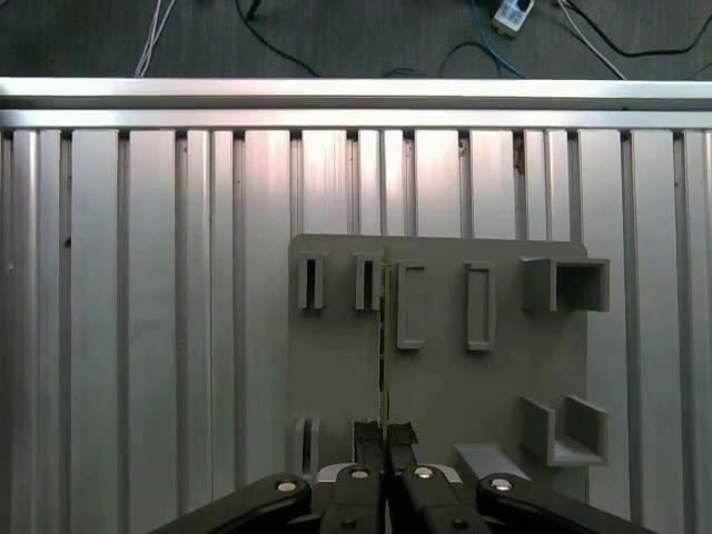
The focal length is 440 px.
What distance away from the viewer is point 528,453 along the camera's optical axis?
30.0cm

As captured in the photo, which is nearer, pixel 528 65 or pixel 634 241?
pixel 634 241

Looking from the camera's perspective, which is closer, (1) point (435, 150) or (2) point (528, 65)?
(1) point (435, 150)

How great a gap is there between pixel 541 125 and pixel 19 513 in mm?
450

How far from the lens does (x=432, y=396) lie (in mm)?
300

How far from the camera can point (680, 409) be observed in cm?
31.2

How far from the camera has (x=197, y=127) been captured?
1.012ft

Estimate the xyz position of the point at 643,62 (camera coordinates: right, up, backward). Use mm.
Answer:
(812, 591, -1222)

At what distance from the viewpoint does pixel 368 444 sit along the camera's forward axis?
0.462ft

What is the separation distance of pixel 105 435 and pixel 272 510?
260 millimetres

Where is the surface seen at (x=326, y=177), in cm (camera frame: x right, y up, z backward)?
(-1.9, 6.7, -31.0)

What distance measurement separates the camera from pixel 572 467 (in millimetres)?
302

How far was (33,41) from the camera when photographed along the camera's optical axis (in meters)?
1.158

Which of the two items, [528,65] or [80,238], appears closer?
[80,238]

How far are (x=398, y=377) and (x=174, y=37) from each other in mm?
1216

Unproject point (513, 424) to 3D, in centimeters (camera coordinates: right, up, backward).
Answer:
(10.9, -10.4, -30.1)

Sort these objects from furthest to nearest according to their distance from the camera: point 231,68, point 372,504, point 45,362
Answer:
point 231,68 > point 45,362 > point 372,504

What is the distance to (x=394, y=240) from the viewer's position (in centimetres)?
30.3

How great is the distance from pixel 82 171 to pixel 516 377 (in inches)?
13.11

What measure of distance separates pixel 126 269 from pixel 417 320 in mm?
204

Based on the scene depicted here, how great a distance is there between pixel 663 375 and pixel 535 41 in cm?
116.6

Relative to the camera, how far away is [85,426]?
0.297 metres

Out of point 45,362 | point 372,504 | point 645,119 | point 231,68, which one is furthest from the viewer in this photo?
point 231,68
